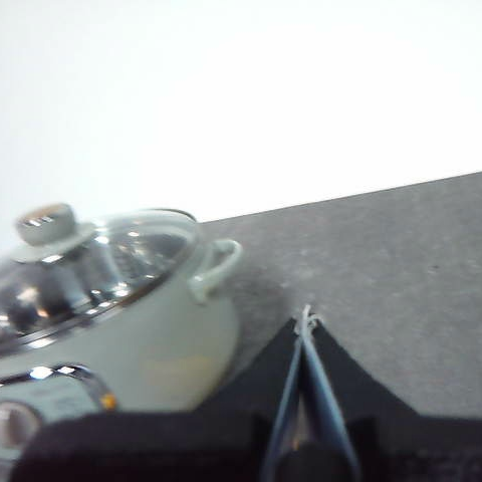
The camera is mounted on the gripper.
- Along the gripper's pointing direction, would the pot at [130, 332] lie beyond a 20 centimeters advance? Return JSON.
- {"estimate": false}
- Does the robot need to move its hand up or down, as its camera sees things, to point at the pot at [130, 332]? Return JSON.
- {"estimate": "down"}
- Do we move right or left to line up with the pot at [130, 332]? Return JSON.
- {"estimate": "left"}
